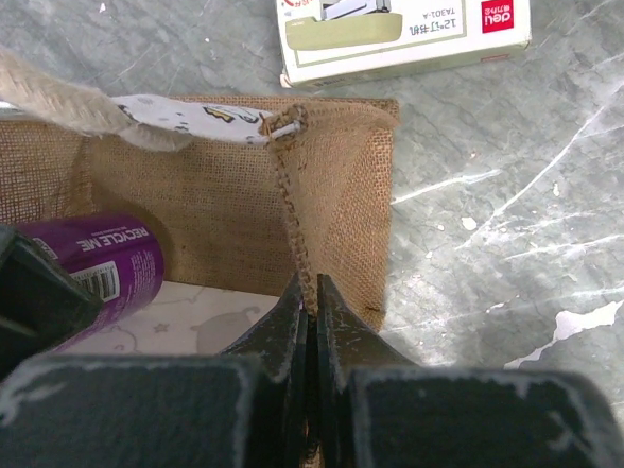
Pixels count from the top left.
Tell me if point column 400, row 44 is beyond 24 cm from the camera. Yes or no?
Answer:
no
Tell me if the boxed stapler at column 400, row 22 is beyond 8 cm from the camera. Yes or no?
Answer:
yes
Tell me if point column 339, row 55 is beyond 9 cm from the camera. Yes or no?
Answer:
yes
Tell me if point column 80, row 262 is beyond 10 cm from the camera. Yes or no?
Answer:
yes
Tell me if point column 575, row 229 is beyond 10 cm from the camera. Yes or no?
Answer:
yes
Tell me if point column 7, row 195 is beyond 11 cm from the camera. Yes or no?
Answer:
yes
